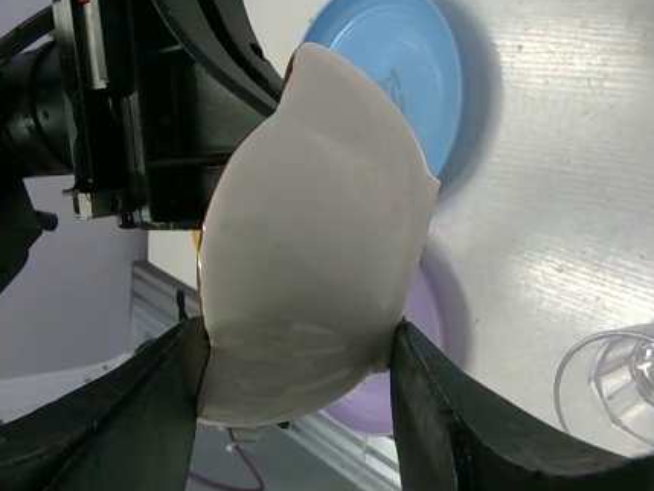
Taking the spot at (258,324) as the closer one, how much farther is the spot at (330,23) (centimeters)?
41.0 centimetres more distance.
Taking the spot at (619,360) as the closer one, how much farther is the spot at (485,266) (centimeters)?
6.9 centimetres more distance.
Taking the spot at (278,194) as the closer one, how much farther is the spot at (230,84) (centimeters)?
7.0 centimetres more distance.
